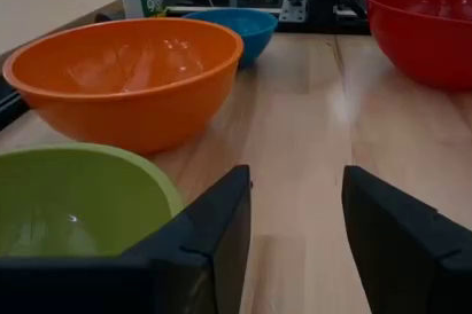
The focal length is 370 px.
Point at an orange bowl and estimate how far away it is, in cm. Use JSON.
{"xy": [124, 81], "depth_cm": 42.5}
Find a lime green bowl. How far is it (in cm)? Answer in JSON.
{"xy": [74, 198], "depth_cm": 25.0}
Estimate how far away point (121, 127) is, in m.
0.311
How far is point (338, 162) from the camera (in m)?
0.363
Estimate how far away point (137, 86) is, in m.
0.426
